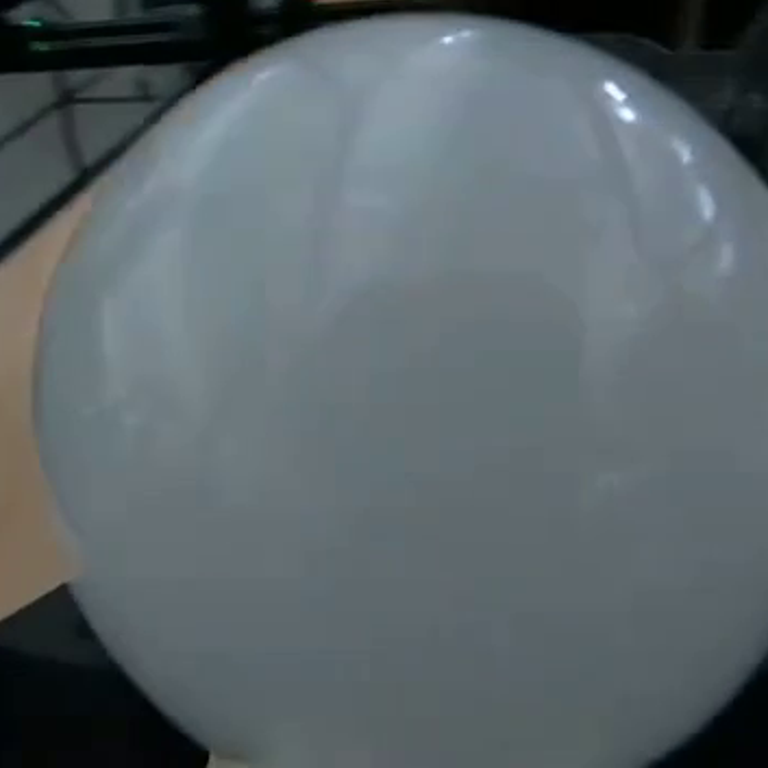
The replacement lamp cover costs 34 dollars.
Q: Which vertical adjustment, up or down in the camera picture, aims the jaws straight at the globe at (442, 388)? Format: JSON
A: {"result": "up"}
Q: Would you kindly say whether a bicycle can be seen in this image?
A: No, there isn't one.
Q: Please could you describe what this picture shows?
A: A large, smooth, shiny whitish-grey round object fills most of the view, with dark areas and a patch of tan surface behind it.
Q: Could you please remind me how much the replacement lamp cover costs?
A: The replacement lamp cover costs 34 dollars.
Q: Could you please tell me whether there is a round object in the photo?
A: Yes, there is.
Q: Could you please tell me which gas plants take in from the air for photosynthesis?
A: Carbon dioxide
